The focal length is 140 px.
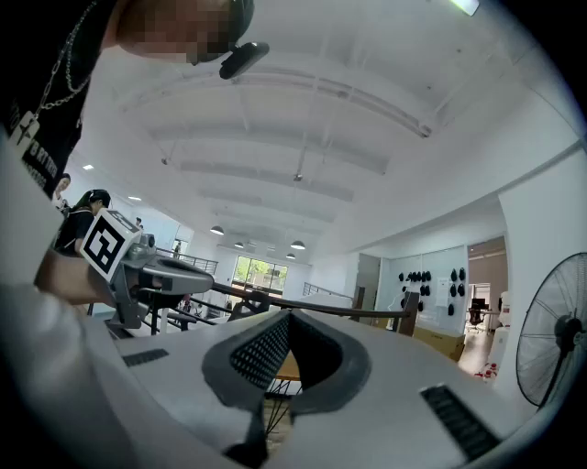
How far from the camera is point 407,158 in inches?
67.31

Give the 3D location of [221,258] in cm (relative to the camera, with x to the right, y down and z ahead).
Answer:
(-334.0, 89.1, 589.9)

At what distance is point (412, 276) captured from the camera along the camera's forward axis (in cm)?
304.7

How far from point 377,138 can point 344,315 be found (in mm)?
2705

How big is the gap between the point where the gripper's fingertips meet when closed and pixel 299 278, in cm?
627.5

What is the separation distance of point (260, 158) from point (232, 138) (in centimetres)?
89.3

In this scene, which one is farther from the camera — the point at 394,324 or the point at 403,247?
the point at 403,247

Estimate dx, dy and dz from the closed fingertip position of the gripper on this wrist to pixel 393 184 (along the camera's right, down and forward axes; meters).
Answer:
(1.751, -1.018, 1.940)

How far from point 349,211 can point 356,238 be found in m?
1.052

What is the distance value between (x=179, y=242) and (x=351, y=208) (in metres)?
7.009

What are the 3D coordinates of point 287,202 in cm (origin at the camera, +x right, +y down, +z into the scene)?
(-23.8, -122.8, 458.0)

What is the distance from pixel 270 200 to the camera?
4.593 m

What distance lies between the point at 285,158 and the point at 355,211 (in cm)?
219.6

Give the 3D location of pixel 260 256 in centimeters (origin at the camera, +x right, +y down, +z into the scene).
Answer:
(-150.1, 78.9, 607.2)

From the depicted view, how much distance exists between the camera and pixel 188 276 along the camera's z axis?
0.163 meters

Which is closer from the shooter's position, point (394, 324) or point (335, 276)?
point (394, 324)

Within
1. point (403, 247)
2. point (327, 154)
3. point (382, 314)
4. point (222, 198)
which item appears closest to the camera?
point (382, 314)

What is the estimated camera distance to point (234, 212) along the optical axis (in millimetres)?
5474

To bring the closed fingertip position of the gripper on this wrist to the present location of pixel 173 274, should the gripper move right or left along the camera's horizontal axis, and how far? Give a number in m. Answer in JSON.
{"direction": "left", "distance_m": 0.152}

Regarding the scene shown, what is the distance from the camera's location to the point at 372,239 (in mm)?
2466

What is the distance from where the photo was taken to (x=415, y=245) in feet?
10.311

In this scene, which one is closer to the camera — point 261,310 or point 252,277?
point 261,310

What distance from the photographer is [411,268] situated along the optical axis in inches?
123.91

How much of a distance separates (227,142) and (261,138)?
3.265 feet

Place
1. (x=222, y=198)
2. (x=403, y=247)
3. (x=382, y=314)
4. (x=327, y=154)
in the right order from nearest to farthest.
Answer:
(x=382, y=314)
(x=327, y=154)
(x=403, y=247)
(x=222, y=198)

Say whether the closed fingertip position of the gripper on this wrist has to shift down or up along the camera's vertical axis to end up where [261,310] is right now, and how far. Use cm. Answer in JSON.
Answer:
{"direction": "down", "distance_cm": 49.2}

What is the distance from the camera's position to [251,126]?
209.9 centimetres
